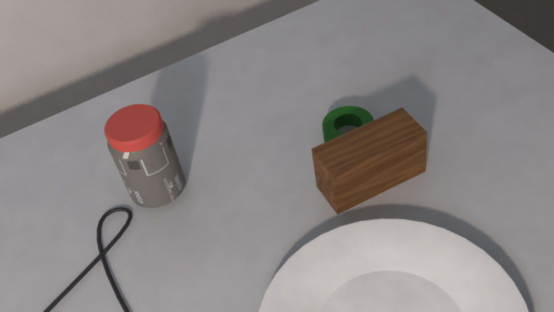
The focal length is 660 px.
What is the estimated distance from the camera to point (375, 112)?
77.7 cm

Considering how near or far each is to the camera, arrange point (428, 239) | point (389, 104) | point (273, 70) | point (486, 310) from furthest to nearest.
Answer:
point (273, 70) → point (389, 104) → point (428, 239) → point (486, 310)

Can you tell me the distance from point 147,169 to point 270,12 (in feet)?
2.061

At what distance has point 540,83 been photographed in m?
0.773

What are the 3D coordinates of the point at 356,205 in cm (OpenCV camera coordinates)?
(8.3, 5.1, 68.6)

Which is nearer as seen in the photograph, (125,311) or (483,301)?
(483,301)

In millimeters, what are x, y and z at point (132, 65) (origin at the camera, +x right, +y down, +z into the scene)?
(-252, -157, 1145)

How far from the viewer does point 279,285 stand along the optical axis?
0.611 metres

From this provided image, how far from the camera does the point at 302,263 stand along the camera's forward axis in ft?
2.054

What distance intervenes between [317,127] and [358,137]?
4.34 inches

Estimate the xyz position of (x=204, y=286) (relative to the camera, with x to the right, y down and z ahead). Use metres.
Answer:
(-0.071, 0.127, 0.642)

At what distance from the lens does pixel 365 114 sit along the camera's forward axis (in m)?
0.750

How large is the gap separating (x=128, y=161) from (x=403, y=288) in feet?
0.969

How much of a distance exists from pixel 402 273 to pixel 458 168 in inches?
5.85

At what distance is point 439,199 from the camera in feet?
2.219

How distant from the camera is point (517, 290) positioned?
57.3 centimetres

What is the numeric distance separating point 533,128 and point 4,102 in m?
0.808

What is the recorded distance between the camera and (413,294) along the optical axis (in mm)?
601

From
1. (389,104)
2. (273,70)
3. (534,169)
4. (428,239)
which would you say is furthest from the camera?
(273,70)

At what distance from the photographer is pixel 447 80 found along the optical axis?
799mm

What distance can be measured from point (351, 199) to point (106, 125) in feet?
0.858

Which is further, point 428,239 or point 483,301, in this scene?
point 428,239

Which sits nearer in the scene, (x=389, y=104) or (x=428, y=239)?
(x=428, y=239)
